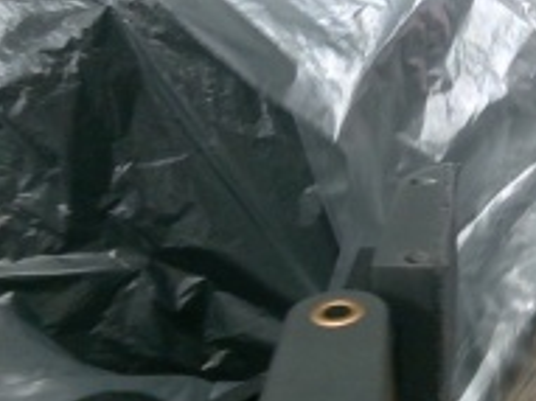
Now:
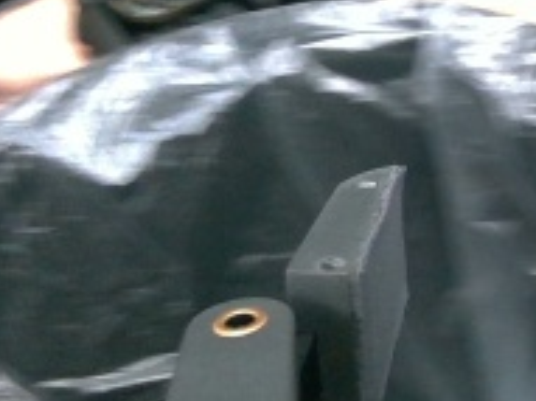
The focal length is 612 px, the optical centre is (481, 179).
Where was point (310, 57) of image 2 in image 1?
out of view
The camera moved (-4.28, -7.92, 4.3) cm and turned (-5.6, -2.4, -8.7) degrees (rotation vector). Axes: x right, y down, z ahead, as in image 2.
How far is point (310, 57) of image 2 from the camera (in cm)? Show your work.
In image 1: out of view, so can't triangulate
Depth ≈ 18.4 cm
